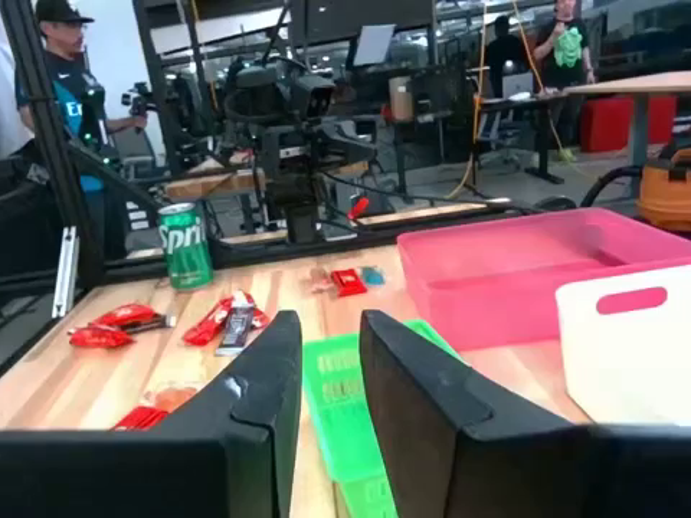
What is the length of the green can at its widest or tallest, whichever is longer? Answer in a sentence.
A ruler laid along the green can would read about 12 centimetres.
To pick up the green can, how wide is it across? Answer in a sentence.
Measured across, the green can comes to 6 centimetres.
Find the distance between the green can near [182, 232] and the pink bin near [490, 268]. Answer in a sentence.
Between the green can near [182, 232] and the pink bin near [490, 268], the distance is 42 centimetres.
